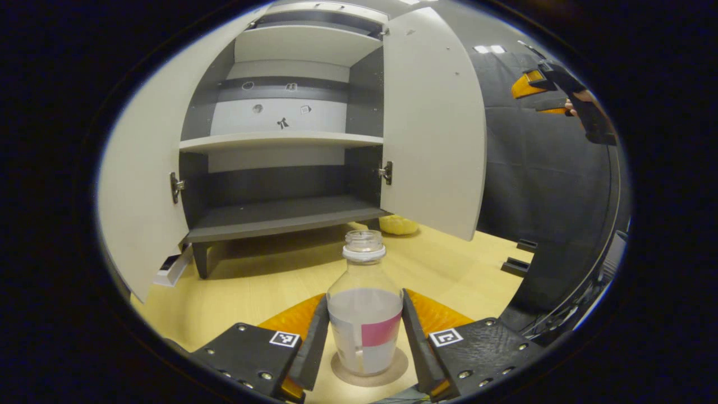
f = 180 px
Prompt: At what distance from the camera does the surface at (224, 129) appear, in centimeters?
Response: Somewhere near 42.6 centimeters.

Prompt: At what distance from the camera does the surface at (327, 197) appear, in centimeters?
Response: Somewhere near 58.1 centimeters.

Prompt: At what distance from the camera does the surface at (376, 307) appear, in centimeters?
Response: Somewhere near 9.8 centimeters.

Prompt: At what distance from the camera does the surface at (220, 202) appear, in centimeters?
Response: Somewhere near 45.0 centimeters.

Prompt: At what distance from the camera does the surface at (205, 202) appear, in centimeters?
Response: Somewhere near 39.9 centimeters.

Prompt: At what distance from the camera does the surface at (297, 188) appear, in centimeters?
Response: Somewhere near 56.9 centimeters.

